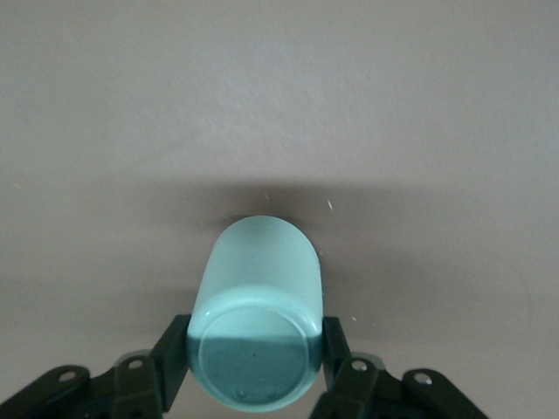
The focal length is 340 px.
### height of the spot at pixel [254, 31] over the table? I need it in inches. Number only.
0.0

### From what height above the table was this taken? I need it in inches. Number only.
8.3

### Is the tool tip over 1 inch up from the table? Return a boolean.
true

